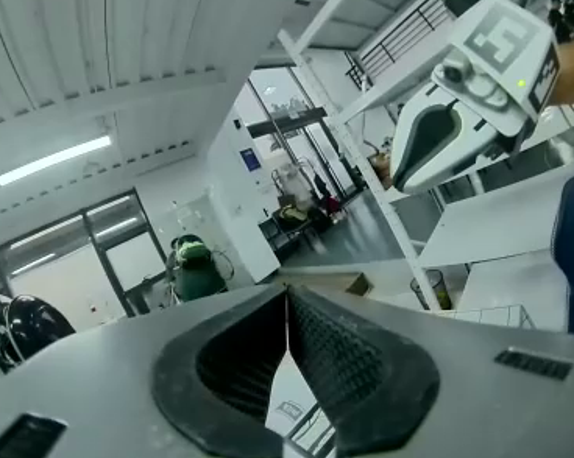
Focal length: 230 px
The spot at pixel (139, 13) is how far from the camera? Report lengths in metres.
1.055 metres
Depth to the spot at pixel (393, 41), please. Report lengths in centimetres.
497.4 centimetres
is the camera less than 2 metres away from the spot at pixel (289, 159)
no
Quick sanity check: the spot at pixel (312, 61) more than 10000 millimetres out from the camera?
no
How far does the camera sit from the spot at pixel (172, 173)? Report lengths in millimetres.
3657 millimetres
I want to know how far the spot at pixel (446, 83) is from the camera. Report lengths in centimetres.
16.9 centimetres
